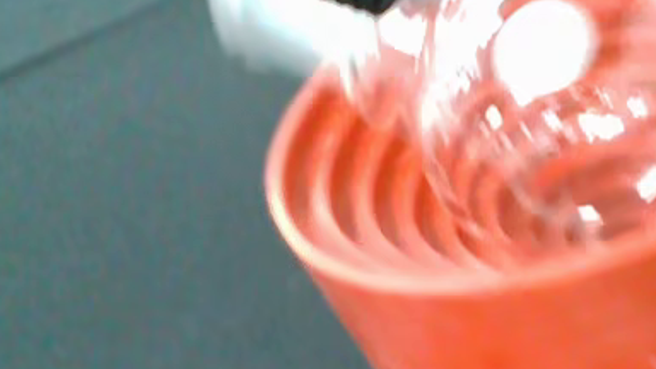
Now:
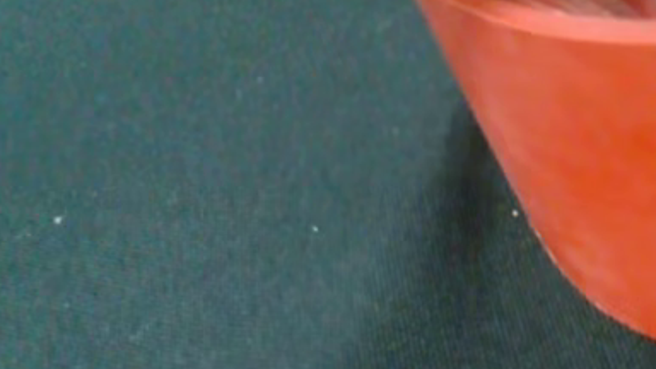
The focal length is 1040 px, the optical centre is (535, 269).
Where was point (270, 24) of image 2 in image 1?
[203, 284]
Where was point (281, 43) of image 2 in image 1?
[210, 299]
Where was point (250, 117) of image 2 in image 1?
[178, 364]
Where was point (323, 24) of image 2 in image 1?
[245, 282]
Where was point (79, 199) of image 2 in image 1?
out of view
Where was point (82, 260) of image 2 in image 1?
out of view
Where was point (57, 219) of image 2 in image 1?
out of view
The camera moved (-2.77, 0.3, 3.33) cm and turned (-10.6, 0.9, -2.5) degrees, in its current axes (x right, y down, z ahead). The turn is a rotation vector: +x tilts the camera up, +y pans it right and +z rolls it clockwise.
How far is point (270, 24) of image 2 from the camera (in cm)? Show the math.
In image 1: (203, 284)
Lens distortion: small
With the camera's turn undone = (203, 284) rotated by (10.6, -0.9, 2.5) degrees = (183, 74)
Parallax in x = 183 - 270 = -87 px
Pixels from centre = 183 - 535 = -352 px
Depth = (focal length * move right - pixels from centre * move ahead) / parallax = (1040 * (-2.77) - (-352) * 3.33) / (-87) = (-2880.8 - (-1172.16)) / (-87) = -1708.64 / (-87) = 19.6 cm
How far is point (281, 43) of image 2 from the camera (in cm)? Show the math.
In image 1: (210, 299)
Lens distortion: small
With the camera's turn undone = (210, 299) rotated by (10.6, -0.9, 2.5) degrees = (191, 90)
Parallax in x = 191 - 281 = -90 px
Pixels from centre = 191 - 535 = -344 px
Depth = (focal length * move right - pixels from centre * move ahead) / parallax = (1040 * (-2.77) - (-344) * 3.33) / (-90) = (-2880.8 - (-1145.52)) / (-90) = -1735.28 / (-90) = 19.3 cm
